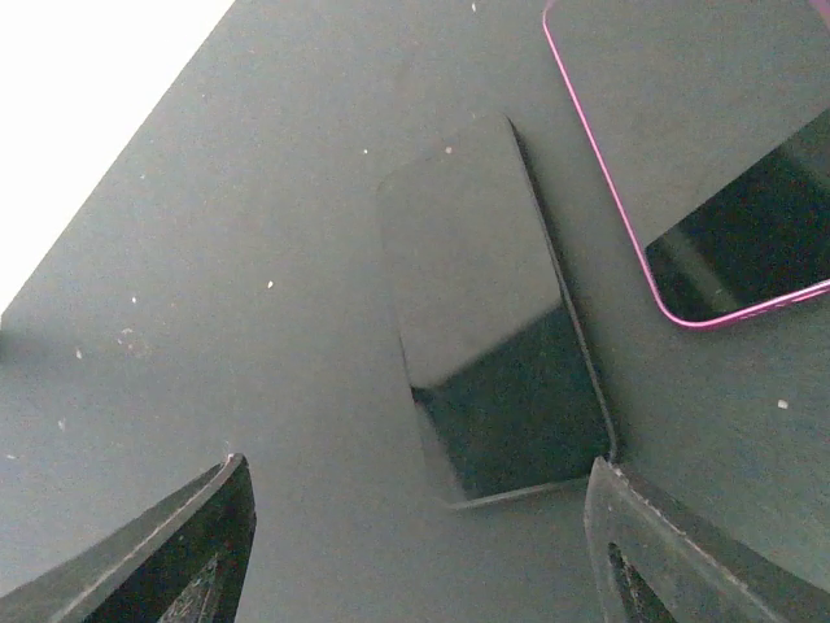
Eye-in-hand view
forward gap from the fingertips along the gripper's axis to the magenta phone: 103 mm
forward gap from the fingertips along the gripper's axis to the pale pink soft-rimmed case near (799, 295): 52 mm
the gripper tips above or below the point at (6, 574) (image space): Above
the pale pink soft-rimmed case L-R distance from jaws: Right 100 mm
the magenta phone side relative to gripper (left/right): Right
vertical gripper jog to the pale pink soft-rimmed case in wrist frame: Up 18 mm
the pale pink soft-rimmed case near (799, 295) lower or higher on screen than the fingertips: Higher
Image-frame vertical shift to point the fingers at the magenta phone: Up
